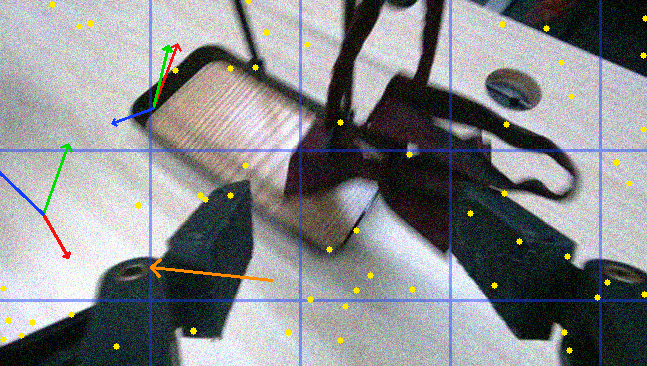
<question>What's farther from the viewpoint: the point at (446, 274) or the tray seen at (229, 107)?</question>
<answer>the tray seen at (229, 107)</answer>
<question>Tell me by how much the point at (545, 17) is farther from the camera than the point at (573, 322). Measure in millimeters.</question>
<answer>about 957 millimeters</answer>
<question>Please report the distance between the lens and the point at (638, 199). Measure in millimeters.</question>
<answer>about 253 millimeters</answer>
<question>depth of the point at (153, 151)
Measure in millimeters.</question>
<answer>about 280 millimeters</answer>
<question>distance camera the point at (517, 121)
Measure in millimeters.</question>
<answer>about 285 millimeters</answer>
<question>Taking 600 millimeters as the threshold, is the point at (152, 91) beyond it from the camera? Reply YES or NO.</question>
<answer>NO</answer>
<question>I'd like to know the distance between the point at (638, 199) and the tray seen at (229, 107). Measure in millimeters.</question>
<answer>about 333 millimeters</answer>
